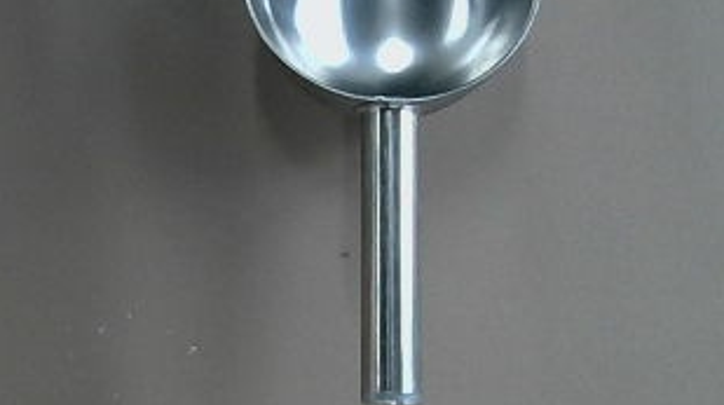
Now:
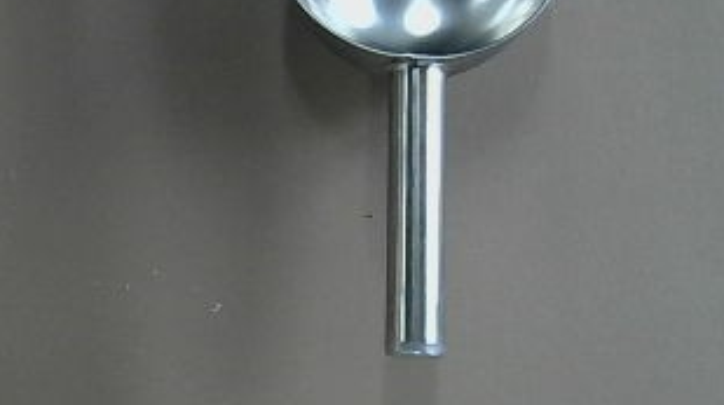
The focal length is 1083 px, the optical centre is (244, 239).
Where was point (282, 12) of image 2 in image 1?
[253, 49]
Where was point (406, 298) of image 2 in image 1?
[381, 346]
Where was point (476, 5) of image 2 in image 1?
[449, 42]
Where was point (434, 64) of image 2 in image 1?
[406, 106]
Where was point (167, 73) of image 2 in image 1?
[137, 112]
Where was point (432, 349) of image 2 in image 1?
[408, 399]
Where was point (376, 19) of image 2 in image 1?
[348, 57]
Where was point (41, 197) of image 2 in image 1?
[11, 241]
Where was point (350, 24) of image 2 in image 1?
[322, 64]
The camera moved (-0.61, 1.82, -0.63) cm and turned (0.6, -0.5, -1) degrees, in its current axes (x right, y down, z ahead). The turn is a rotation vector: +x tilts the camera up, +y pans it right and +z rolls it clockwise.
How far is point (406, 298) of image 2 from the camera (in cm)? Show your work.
Match in image 1: (381, 346)
Lens distortion: small
Without the rotation = (381, 346) rotated by (-0.6, 0.5, 1) degrees = (389, 360)
Shift in y = 360 - 298 = 62 px
Pixels from centre = 360 - 239 = 121 px
Depth = (focal length * move down - pixels from centre * move ahead) / shift = (1083 * 1.82 - 121 * (-0.63)) / 62 = (1971.06 - (-76.23)) / 62 = 2047.29 / 62 = 33.0 cm
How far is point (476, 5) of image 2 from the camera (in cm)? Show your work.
Match in image 1: (449, 42)
Lens distortion: small
Without the rotation = (449, 42) rotated by (-0.6, 0.5, 1) degrees = (462, 57)
Shift in y = 57 - 5 = 52 px
Pixels from centre = 57 - 239 = -182 px
Depth = (focal length * move down - pixels from centre * move ahead) / shift = (1083 * 1.82 - (-182) * (-0.63)) / 52 = (1971.06 - 114.66) / 52 = 1856.4 / 52 = 35.7 cm
